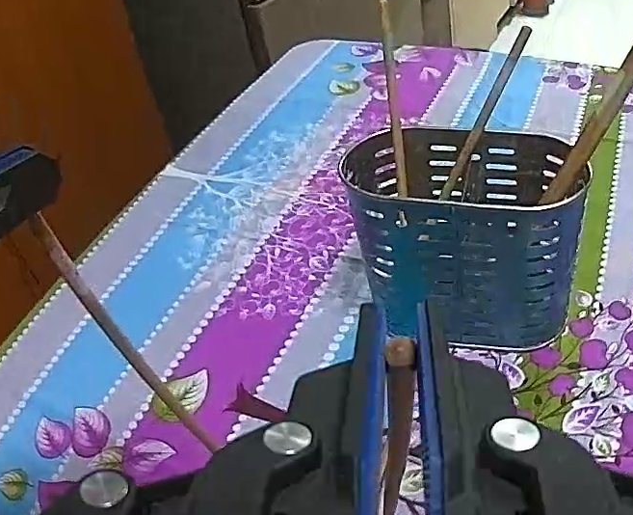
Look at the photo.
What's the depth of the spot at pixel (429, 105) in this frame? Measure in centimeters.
65.7 cm
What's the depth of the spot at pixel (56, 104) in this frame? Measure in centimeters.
94.5 cm
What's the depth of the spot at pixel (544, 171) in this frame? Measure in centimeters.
36.9 cm
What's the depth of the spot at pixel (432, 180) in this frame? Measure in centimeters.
40.9 cm
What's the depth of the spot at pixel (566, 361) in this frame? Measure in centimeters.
39.3 cm
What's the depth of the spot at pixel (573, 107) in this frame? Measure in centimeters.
60.1 cm
